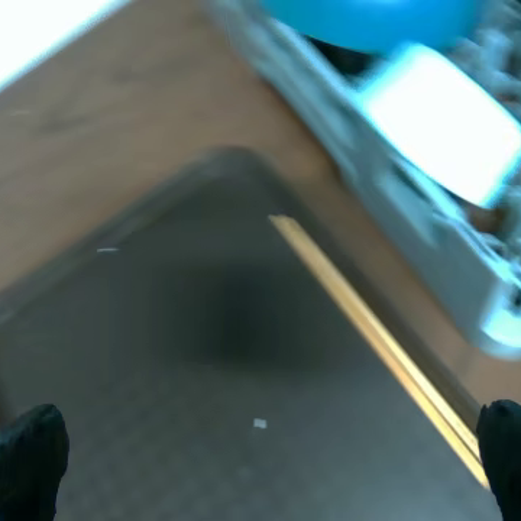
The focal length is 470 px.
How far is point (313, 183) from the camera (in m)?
0.40
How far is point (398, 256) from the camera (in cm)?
35.9
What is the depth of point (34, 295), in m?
0.41
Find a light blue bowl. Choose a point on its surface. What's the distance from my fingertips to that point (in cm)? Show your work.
Where the fingertips would meet: pixel (269, 427), depth: about 9.5 cm
Light blue bowl: pixel (365, 26), depth: about 31.9 cm
Ahead = object depth - fingertip depth = 31.9 - 9.5 = 22.4 cm
Right of the fingertips: about 6.3 cm
Down from the fingertips: about -19.3 cm
Total distance = sqrt(ahead^2 + right^2 + down^2) = sqrt(22.4^2 + 6.3^2 + (-19.3)^2) = 30.2 cm
